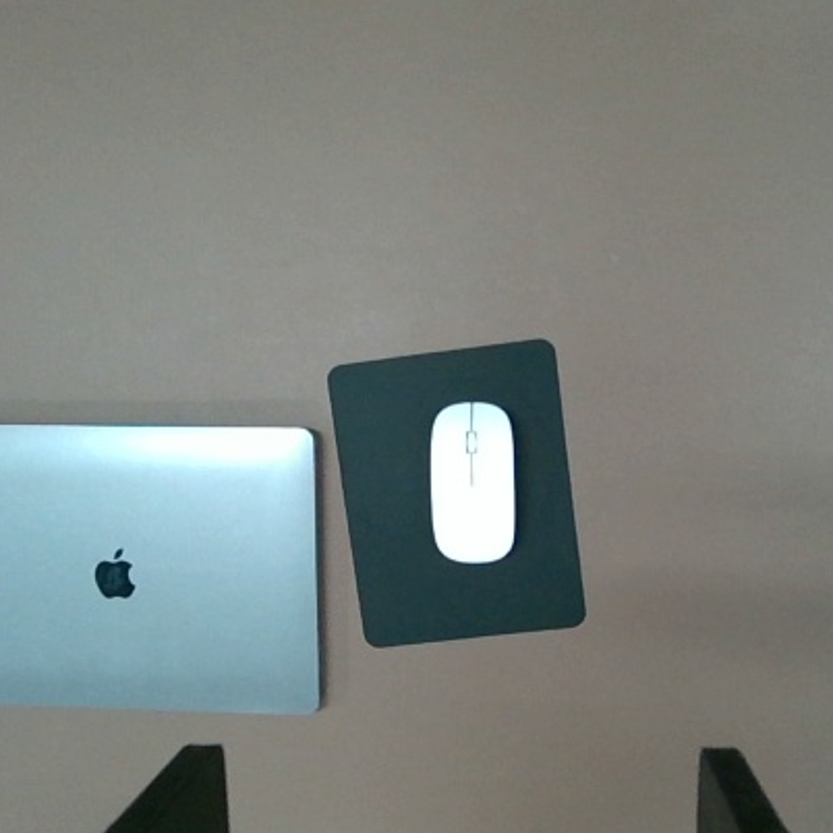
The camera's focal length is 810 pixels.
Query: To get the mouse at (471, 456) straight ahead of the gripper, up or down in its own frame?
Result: Up.
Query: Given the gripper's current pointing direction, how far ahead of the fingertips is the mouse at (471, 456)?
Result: 398 millimeters.
